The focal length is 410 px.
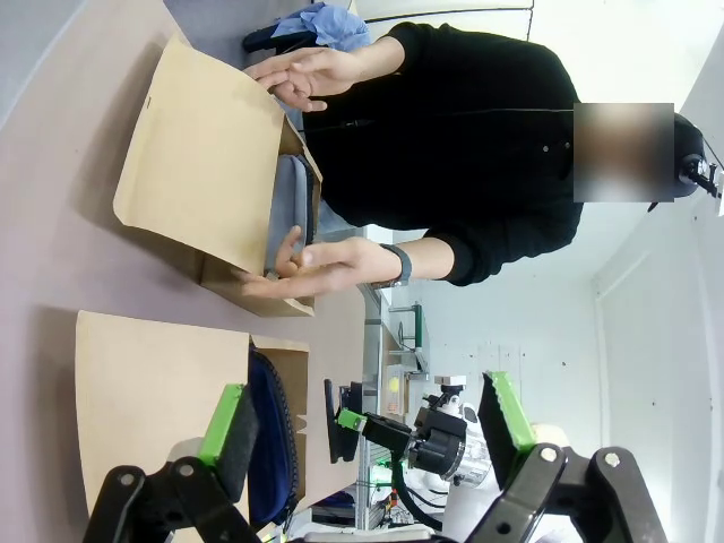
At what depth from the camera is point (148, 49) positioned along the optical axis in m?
0.352

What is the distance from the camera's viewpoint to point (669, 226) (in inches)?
93.56

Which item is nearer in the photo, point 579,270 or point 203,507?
point 203,507

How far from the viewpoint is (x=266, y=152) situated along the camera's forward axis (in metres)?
0.476

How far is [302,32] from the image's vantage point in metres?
1.900

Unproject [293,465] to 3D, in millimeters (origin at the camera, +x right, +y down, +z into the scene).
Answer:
(-77, 212, 426)

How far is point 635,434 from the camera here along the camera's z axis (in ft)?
8.053

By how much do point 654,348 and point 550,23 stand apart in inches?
92.18

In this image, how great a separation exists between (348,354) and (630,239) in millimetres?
3012

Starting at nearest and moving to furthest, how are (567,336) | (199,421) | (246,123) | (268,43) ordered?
(199,421), (246,123), (268,43), (567,336)

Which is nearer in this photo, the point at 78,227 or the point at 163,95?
the point at 78,227

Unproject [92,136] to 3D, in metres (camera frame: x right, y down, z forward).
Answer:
(-0.238, -0.125, 0.292)

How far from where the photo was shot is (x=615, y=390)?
2.892 m

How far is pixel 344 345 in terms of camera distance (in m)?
1.068

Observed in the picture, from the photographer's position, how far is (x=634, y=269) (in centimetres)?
286.5

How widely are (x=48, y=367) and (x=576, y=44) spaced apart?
2.750m

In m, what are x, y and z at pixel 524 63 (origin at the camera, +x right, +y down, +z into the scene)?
(0.310, -0.407, 0.666)

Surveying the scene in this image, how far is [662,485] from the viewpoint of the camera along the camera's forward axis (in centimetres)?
194.8

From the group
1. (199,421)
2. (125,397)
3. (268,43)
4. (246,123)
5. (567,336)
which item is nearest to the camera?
(125,397)

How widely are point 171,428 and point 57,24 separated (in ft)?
1.200

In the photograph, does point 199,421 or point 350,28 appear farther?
point 350,28

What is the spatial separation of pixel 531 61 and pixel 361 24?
5.579 ft

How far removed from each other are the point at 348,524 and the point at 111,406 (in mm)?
2305
